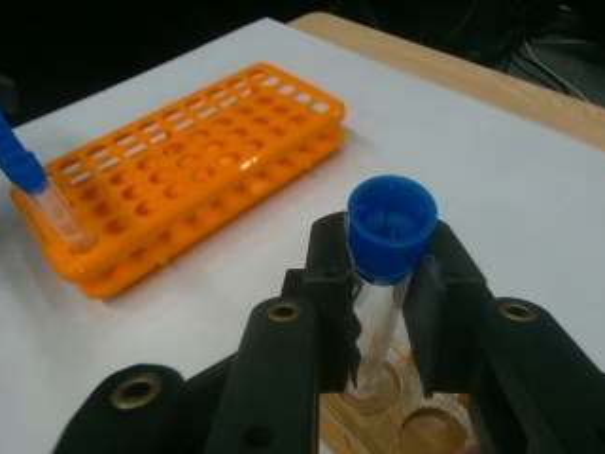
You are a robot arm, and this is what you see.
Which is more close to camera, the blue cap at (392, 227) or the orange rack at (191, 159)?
the blue cap
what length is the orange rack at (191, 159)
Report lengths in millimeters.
237 mm
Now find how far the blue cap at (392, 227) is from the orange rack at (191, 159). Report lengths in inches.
10.4 in
